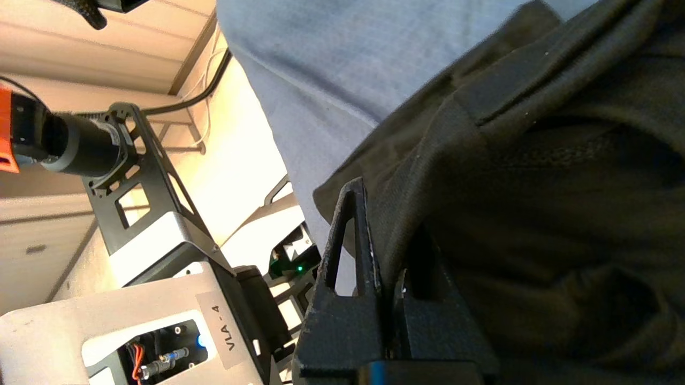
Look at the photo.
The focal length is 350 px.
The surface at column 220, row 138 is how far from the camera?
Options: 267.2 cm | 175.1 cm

175.1 cm

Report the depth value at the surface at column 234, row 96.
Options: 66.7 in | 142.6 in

66.7 in

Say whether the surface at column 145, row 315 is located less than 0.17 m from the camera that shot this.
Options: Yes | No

No

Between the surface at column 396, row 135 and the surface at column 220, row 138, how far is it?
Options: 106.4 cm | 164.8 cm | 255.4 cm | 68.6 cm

164.8 cm

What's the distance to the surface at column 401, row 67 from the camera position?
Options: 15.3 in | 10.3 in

10.3 in

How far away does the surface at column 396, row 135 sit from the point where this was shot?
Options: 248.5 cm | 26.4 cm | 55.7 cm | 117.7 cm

26.4 cm

